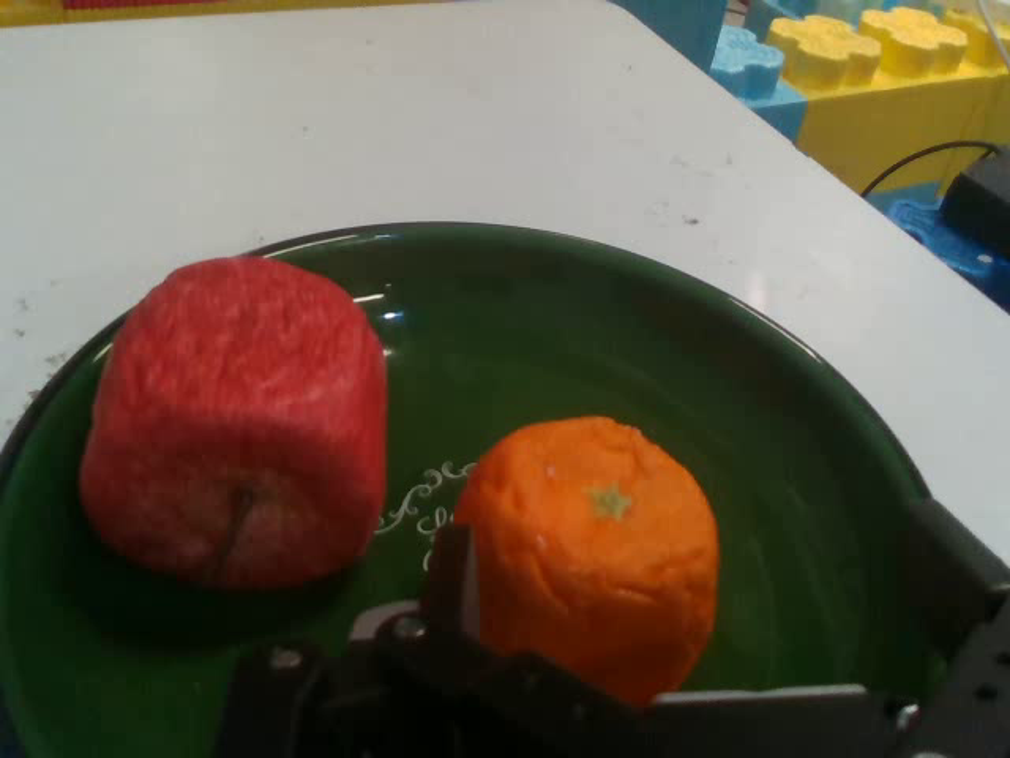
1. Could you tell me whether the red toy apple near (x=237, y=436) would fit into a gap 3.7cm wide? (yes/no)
No
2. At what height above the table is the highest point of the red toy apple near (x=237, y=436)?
Its top is 7cm up.
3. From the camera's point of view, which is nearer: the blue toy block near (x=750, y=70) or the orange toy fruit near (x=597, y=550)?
The orange toy fruit is closer.
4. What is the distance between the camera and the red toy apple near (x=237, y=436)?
About 19cm.
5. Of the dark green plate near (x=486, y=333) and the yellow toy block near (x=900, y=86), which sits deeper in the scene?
Looks like the yellow toy block.
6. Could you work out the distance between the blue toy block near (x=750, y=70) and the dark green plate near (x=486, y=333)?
I get 85cm.
